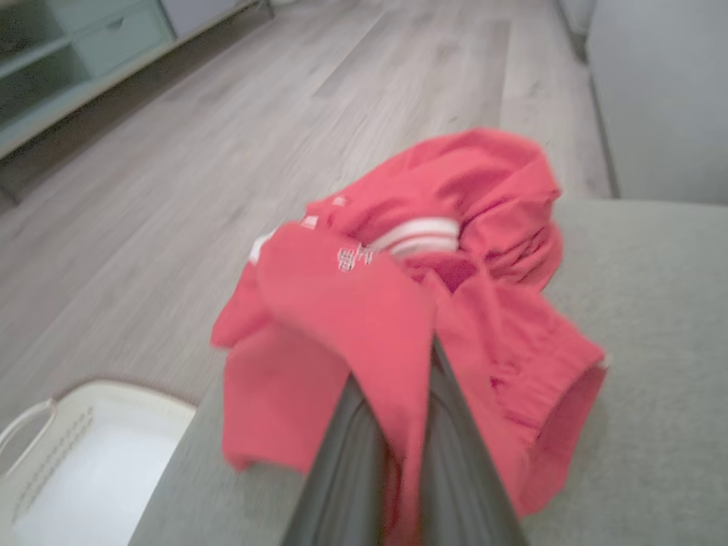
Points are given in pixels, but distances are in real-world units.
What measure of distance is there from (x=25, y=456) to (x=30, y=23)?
5.139ft

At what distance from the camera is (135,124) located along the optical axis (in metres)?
1.61

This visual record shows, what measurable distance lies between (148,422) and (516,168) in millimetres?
599

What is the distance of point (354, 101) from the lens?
1.43 meters

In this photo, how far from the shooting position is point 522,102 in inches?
47.67

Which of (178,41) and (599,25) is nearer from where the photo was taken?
(599,25)

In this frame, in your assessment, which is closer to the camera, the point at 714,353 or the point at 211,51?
the point at 714,353

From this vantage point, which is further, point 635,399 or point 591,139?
point 591,139

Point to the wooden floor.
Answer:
(142, 190)

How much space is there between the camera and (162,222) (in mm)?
1091

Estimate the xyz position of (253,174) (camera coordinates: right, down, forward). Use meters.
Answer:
(-0.335, -0.303, 1.188)

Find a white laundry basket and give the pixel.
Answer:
(29, 420)

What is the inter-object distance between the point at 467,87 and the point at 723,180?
1113 mm

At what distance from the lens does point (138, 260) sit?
99.5 centimetres

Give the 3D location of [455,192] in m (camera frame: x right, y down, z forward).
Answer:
(0.067, -0.059, 0.269)

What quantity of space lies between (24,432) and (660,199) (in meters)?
0.96

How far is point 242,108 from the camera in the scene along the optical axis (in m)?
1.54

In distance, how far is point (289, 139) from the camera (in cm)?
129.6

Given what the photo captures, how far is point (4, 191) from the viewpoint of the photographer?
4.260ft
